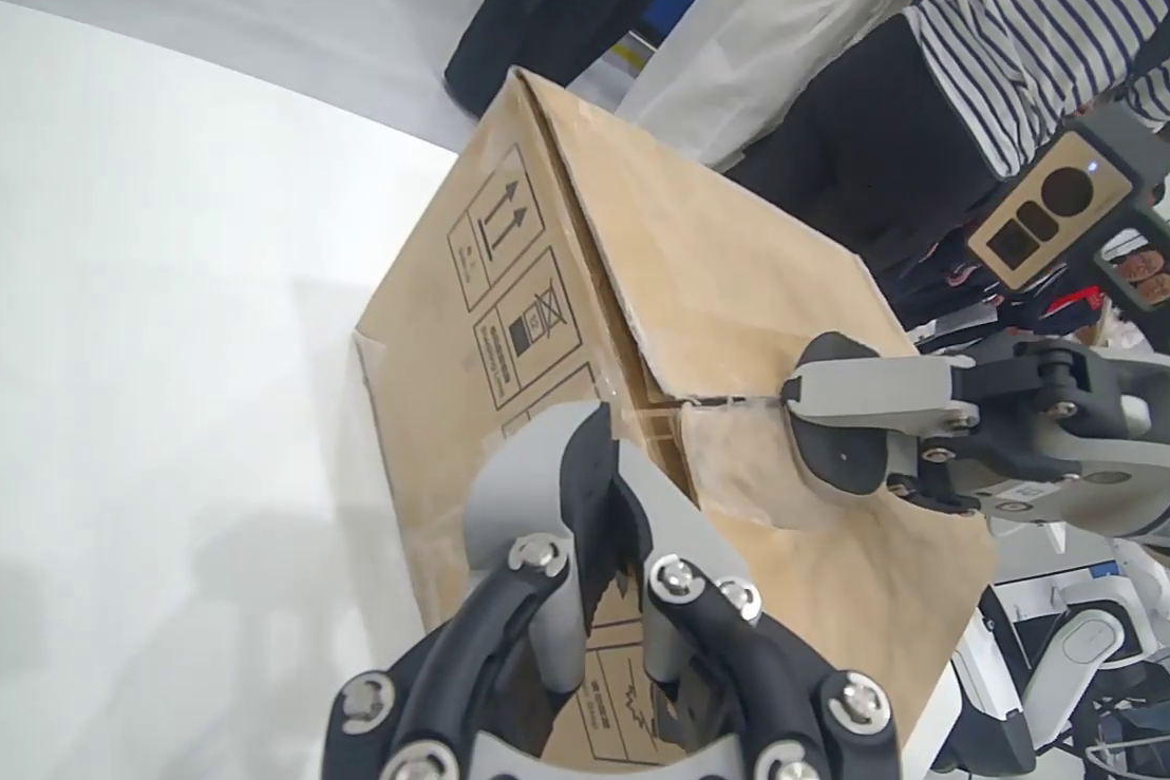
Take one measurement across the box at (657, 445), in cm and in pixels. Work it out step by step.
Physical size ≈ 31.8 cm
Endpoints: (375, 293), (970, 614)
Size in the image = √((970 - 375)² + (614 - 293)²) = 676 px
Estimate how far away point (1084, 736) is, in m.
1.962
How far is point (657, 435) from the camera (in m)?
0.142
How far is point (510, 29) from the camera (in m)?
1.117
